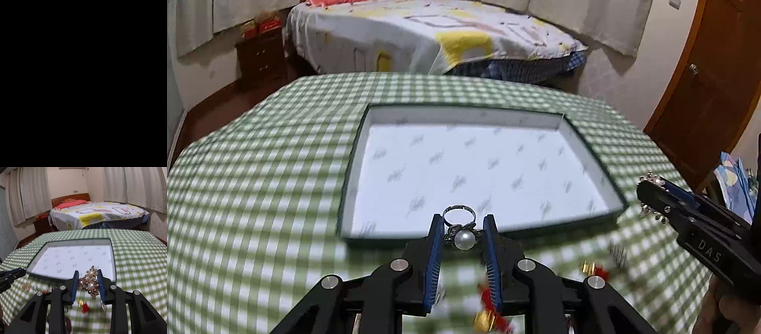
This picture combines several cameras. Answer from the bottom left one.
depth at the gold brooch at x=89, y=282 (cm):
12
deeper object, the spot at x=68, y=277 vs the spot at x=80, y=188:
spot at x=80, y=188
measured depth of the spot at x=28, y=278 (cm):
25
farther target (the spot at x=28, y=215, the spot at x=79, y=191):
spot at x=79, y=191
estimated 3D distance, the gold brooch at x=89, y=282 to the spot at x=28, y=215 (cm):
257
